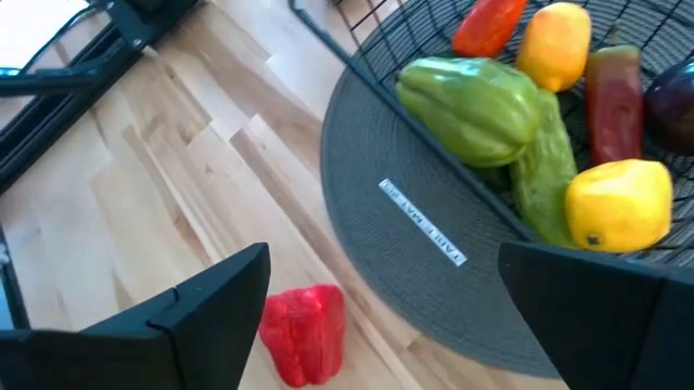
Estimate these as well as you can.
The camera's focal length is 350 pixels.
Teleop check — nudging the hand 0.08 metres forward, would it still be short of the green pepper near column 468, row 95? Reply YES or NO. YES
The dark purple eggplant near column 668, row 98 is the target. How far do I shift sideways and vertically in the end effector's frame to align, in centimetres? Go 19.1 centimetres right and 3.6 centimetres up.
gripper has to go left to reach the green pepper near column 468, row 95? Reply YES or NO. NO
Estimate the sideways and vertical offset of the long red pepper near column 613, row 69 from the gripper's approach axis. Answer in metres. Move the gripper 0.173 metres right and 0.053 metres up.
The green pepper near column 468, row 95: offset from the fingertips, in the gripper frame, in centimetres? The fingertips will meet the green pepper near column 468, row 95 after a gripper-frame move of 6.1 centimetres right, 3.7 centimetres up and 13.3 centimetres forward.
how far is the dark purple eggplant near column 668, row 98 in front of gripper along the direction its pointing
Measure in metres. Approximately 0.136 metres.
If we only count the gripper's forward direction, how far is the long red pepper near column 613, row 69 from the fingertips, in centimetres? The long red pepper near column 613, row 69 is 16.7 centimetres ahead.
